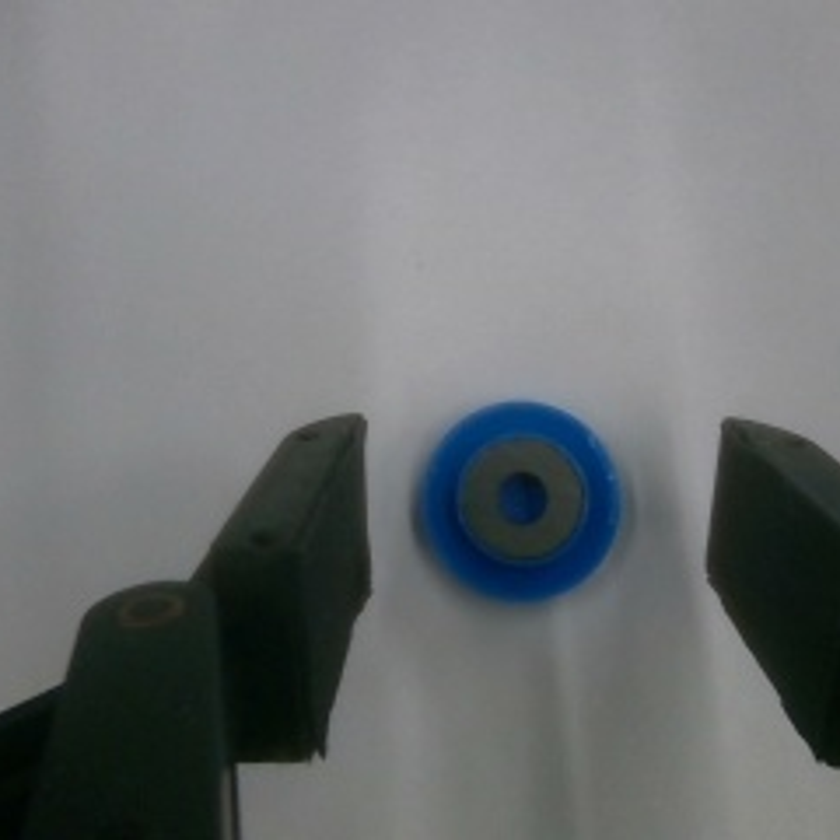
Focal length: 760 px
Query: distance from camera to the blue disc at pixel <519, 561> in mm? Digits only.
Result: 115
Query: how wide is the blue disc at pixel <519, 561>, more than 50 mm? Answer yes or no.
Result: No
